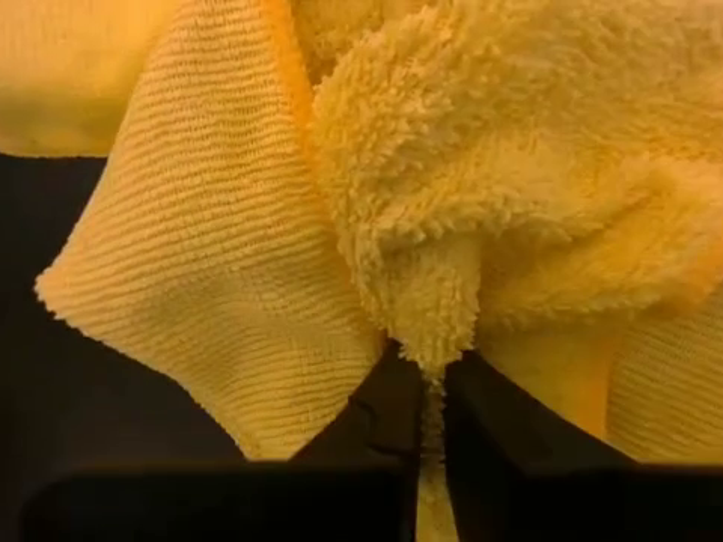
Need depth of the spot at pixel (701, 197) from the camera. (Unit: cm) 8.3 cm
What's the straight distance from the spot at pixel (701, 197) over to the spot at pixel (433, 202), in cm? 4.8 cm
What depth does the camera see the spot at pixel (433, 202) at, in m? 0.087 m
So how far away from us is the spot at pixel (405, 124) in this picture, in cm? 8.5 cm
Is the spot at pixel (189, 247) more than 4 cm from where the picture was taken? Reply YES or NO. YES
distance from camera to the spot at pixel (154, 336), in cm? 9.5 cm
